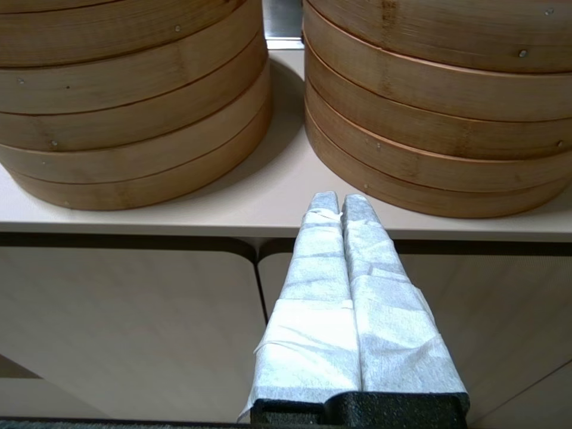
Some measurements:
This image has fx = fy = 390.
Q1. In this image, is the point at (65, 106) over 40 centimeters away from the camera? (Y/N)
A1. N

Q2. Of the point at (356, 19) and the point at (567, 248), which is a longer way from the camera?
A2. The point at (567, 248).

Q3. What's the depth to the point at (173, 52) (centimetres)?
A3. Around 26.0 centimeters.

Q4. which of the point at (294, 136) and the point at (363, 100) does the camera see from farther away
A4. That's the point at (294, 136).

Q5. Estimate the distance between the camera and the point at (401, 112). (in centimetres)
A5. Around 26.3 centimeters.

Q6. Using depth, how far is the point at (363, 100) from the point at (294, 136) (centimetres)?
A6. Close to 13.0 centimeters.

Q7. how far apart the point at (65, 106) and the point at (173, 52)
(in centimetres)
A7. Around 8.0 centimeters.

